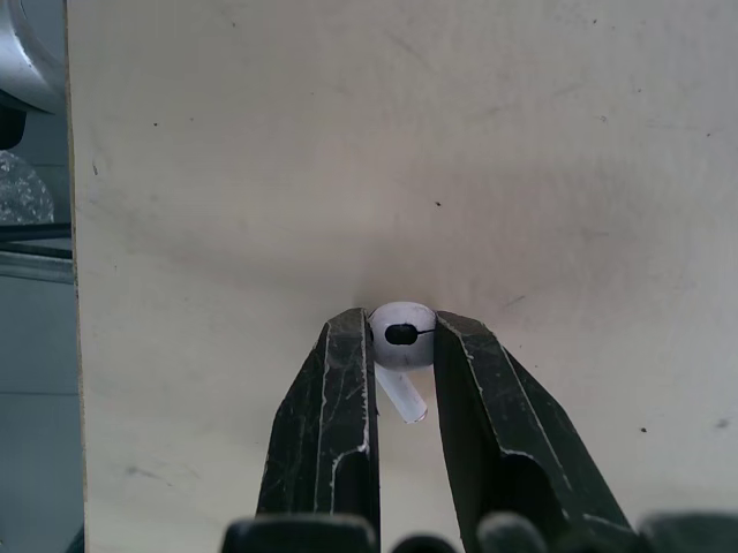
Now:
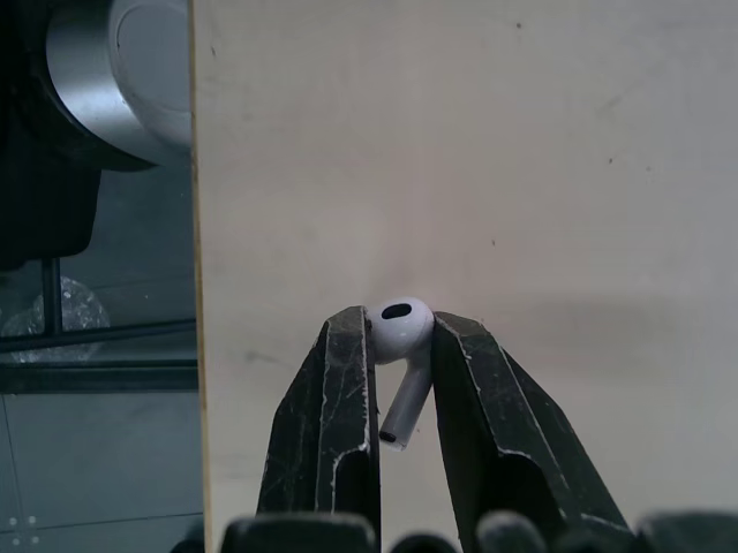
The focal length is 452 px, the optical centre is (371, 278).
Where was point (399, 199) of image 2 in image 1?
[280, 377]
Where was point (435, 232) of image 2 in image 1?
hidden
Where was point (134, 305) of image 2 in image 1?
hidden
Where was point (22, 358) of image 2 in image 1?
out of view
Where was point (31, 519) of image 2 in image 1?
out of view
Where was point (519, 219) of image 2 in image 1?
[393, 413]
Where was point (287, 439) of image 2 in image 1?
on the gripper
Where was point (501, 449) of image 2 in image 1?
on the gripper
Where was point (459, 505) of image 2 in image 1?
on the gripper
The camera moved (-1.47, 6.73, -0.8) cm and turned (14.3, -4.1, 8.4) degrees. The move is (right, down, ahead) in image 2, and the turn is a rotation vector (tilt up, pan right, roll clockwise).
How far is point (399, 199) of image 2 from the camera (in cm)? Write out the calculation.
Same point in image 1: (280, 377)
Lens distortion: small
Corrected for the turn = (280, 377) rotated by (-14.3, 4.1, -8.4) degrees = (332, 514)
Disparity in y = 514 − 199 = 315 px
Pixels from centre = 514 − 278 = 236 px
Depth = (focal length × move down − pixels from centre × move ahead) / disparity = (452 × 6.73 − 236 × (-0.8)) / 315 = (3041.96 − (-188.8)) / 315 = 3230.76 / 315 = 10.3 cm
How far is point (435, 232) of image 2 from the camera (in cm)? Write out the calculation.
Same point in image 1: hidden, so can't triangulate
Depth by eye ≈ 10.2 cm
